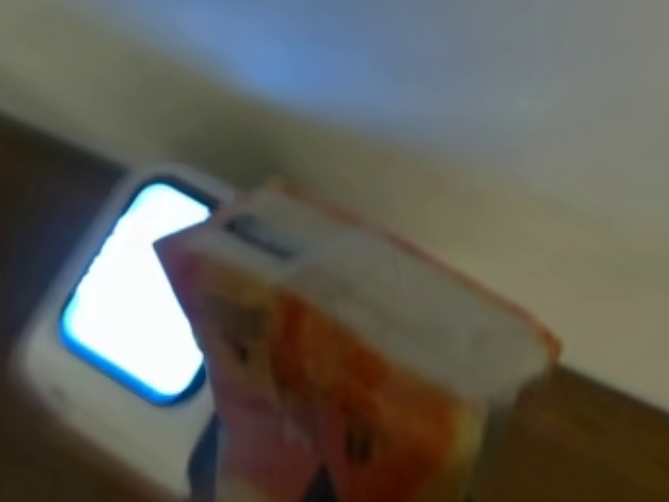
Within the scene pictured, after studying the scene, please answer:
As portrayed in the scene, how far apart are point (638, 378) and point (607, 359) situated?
0.020 meters

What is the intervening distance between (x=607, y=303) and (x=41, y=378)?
0.795 ft

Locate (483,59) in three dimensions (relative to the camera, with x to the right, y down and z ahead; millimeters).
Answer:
(50, -64, 208)

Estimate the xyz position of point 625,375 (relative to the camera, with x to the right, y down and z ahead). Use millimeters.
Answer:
(151, 64, 314)

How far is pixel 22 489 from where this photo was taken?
29.0cm

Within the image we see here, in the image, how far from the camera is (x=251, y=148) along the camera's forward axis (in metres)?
0.320

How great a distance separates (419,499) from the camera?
0.066 m

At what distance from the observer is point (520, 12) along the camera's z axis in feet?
0.618

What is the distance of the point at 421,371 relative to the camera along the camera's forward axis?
6.6 cm

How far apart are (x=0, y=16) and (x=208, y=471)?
256 millimetres

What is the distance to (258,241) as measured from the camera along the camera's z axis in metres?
0.089

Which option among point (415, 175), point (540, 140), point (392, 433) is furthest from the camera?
point (415, 175)

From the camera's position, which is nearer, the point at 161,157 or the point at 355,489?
the point at 355,489

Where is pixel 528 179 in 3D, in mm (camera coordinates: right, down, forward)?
(76, -28, 241)

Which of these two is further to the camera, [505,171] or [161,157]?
[161,157]

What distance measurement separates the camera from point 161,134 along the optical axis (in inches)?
13.89

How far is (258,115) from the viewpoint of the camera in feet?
0.972

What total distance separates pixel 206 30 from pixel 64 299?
0.124 metres

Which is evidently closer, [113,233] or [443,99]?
[443,99]

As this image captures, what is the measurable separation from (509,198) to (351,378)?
20.0cm

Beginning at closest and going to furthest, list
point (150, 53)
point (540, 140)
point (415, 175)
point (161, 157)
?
point (540, 140), point (415, 175), point (150, 53), point (161, 157)

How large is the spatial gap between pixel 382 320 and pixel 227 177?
0.291m

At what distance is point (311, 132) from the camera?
0.286 meters
